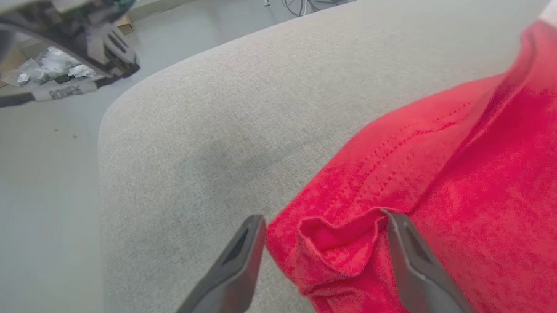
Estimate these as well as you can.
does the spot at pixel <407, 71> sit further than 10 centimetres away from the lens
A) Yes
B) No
A
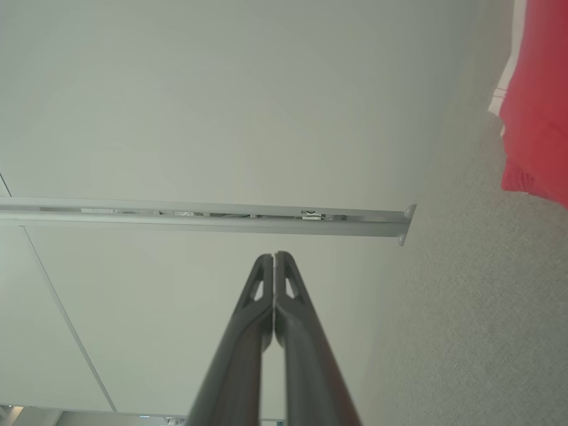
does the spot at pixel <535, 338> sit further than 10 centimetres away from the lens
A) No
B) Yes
B
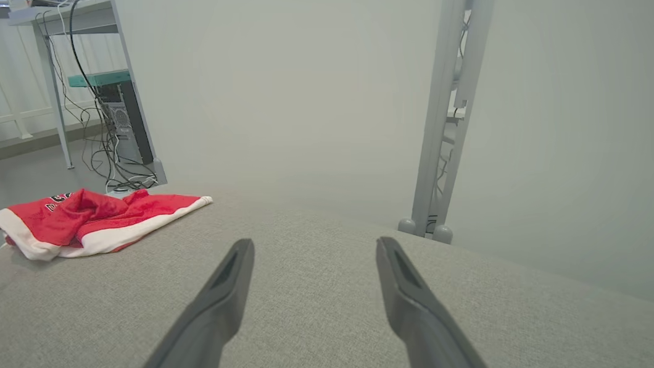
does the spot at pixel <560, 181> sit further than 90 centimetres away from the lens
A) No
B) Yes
A
